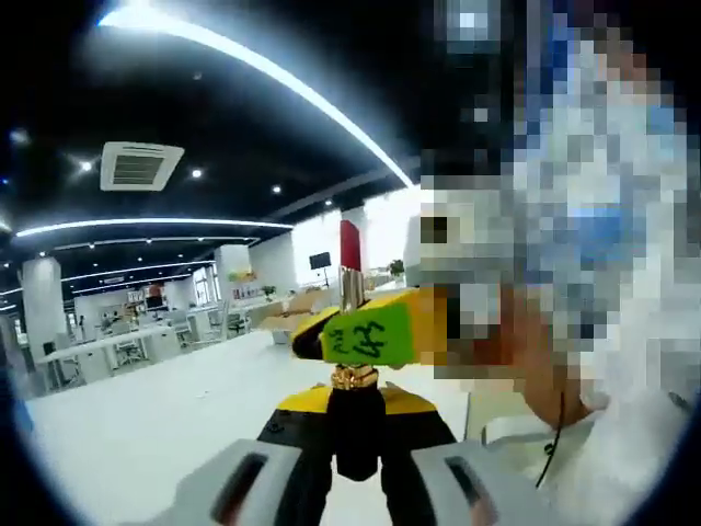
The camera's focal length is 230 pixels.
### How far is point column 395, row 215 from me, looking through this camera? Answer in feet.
About 17.8 ft.

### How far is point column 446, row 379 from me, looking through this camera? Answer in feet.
About 1.3 ft.

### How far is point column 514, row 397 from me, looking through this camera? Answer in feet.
About 0.9 ft.

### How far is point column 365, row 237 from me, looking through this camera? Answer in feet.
About 19.0 ft.

